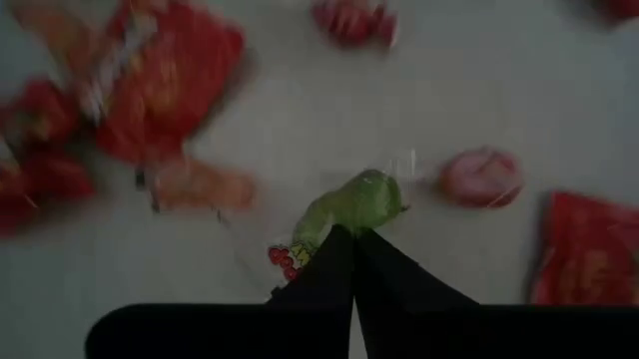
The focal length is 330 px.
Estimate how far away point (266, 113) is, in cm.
16.1
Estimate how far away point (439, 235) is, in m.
0.156
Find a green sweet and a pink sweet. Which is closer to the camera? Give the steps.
Green sweet: pixel (349, 207), depth ≈ 10.8 cm
Pink sweet: pixel (481, 178), depth ≈ 13.4 cm
Compare the depths: 10.8 < 13.4
Answer: green sweet
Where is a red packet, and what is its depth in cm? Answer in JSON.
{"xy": [589, 254], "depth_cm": 14.1}
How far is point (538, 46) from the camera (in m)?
0.162
